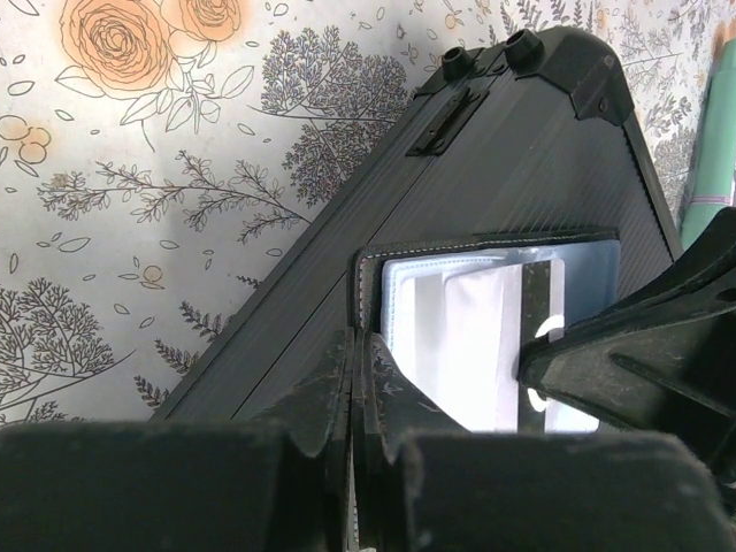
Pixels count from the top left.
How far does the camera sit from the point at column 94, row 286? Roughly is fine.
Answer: Approximately 8 in.
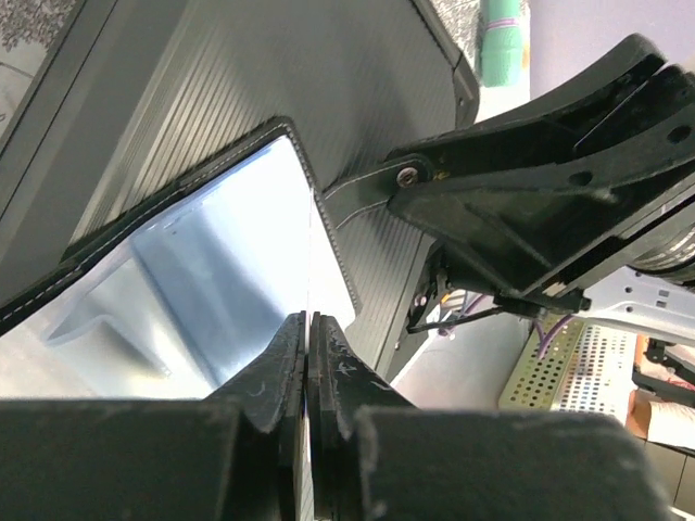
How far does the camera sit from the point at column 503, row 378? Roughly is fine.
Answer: Approximately 33 in.
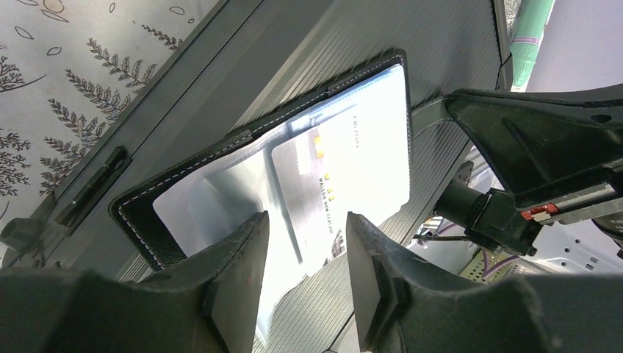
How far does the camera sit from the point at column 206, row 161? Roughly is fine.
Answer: Approximately 5 in.
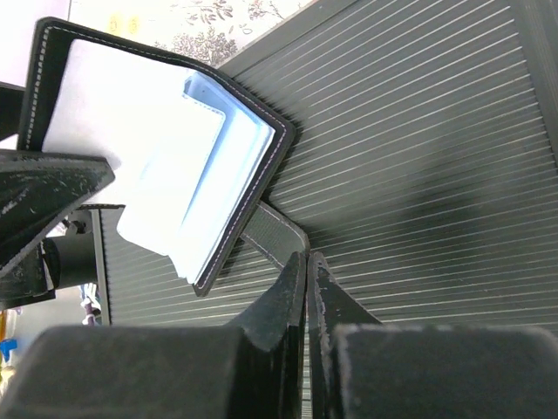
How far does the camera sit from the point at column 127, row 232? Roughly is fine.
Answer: Approximately 8 in.
